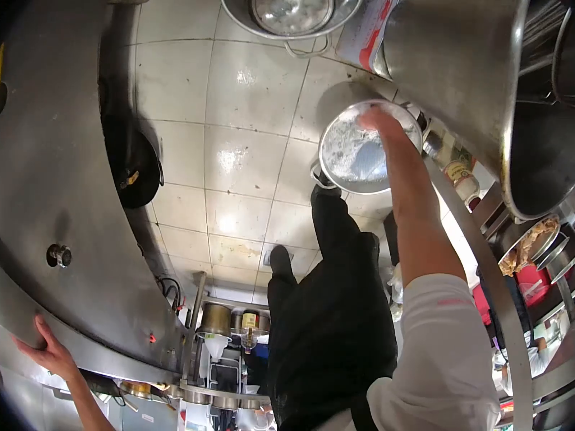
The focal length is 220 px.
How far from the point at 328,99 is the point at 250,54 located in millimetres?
290

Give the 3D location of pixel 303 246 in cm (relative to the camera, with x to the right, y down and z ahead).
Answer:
(8.6, 17.1, 120.1)

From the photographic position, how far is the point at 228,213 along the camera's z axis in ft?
3.34

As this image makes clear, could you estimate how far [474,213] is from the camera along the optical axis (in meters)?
0.31

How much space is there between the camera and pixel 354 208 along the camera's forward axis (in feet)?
3.25

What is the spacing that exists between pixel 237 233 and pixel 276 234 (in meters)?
0.21

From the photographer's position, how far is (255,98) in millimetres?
643

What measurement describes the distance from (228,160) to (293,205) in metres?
0.35

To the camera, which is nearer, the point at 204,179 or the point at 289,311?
the point at 289,311

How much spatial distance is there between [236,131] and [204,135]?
0.13 meters

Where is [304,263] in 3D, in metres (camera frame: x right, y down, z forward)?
(0.099, 0.280, 1.281)

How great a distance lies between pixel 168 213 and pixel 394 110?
1074mm

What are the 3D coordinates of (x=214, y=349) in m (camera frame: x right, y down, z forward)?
(-0.476, 0.858, 1.181)

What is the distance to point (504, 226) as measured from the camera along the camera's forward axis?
243mm

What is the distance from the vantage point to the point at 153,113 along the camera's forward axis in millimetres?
664

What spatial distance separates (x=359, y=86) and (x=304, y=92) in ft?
0.59

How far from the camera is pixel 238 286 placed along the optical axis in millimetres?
1594

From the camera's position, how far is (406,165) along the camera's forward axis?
29.8 centimetres

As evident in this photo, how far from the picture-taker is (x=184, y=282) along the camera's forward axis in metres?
1.56
